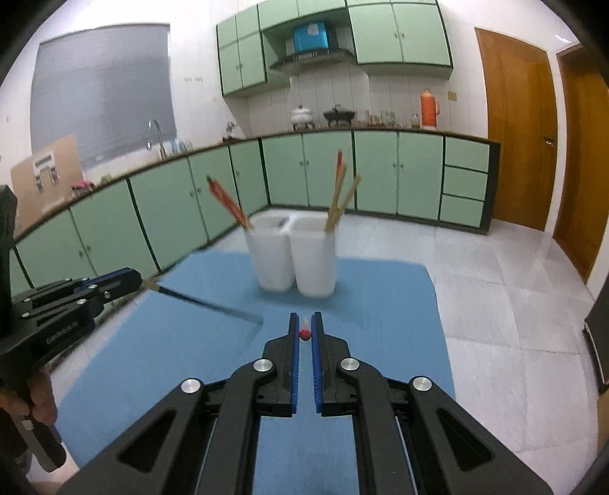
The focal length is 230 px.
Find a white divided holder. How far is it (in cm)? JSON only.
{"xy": [267, 241], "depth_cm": 36.1}
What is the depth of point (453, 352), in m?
0.762
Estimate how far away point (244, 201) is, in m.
2.111
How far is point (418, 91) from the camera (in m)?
1.598
